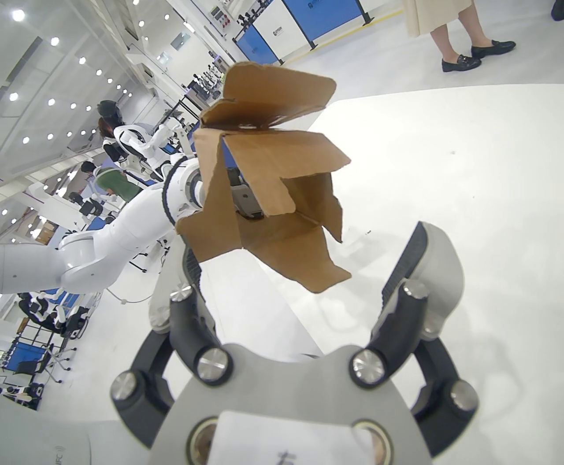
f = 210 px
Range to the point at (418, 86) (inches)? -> 59.6 in
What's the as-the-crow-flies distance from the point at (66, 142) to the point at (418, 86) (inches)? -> 280.9 in
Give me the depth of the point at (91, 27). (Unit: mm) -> 3697 mm
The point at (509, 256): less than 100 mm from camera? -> No
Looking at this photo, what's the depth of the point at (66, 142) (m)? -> 4.681 m
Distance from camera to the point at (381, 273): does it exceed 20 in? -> No
